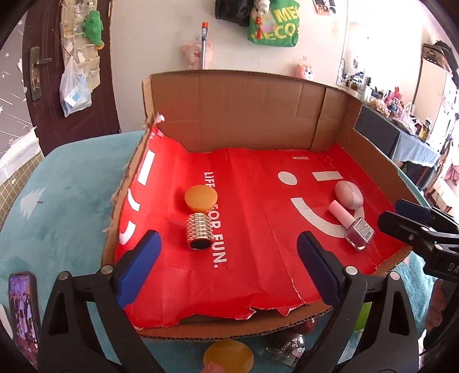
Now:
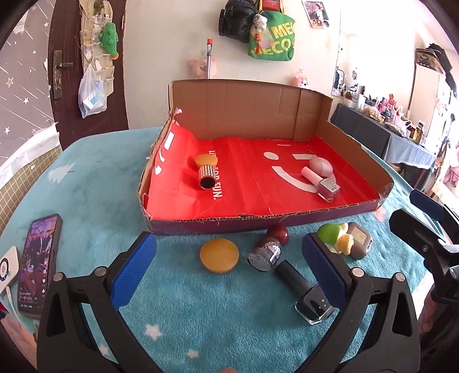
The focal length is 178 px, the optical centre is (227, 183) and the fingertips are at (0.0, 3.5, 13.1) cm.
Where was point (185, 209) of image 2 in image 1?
[174, 292]
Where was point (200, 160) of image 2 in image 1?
[192, 197]
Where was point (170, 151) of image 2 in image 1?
[148, 187]
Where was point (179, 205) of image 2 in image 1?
[164, 287]
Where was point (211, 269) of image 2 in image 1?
out of view
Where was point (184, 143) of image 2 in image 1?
[168, 167]
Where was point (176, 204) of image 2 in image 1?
[160, 286]
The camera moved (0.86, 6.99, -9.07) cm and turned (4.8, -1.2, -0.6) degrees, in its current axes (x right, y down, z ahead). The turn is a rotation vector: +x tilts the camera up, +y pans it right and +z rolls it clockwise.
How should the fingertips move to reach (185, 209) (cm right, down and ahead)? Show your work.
Same point in image 1: (174, 292)
Lens distortion: too large to triangulate
Depth by eye ≈ 20.9 cm
Right of the camera ≈ -5.1 cm
Down from the camera ≈ 3.2 cm
From the fingertips = (right, down, depth) - fingertips = (-5.1, 3.2, 20.9) - (0.0, 3.5, 13.1) = (-5.1, -0.3, 7.8) cm
Between the fingers? no
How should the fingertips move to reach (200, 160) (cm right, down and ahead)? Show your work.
Same point in image 1: (192, 197)
Lens distortion: small
Without the rotation = (192, 197) rotated by (-4.8, 1.2, 0.6) degrees = (195, 212)
Shift in y = 212 - 160 = 52 px
Pixels from centre = 212 - 183 = 29 px
Depth = (focal length · move down - pixels from centre · move ahead) / shift = (178 · 6.99 - 29 · (-9.07)) / 52 = (1244.22 - (-263.03)) / 52 = 1507.25 / 52 = 29.0 cm
Right of the camera = (x - centre x) · depth / focal length = (200 - 227) · 29.0 / 178 = -4.4 cm
Down from the camera = (y - centre y) · depth / focal length = (160 - 183) · 29.0 / 178 = -3.7 cm
From the fingertips = (right, down, depth) - fingertips = (-4.4, -3.7, 29.0) - (0.0, 3.5, 13.1) = (-4.4, -7.2, 15.9) cm
Between the fingers? no
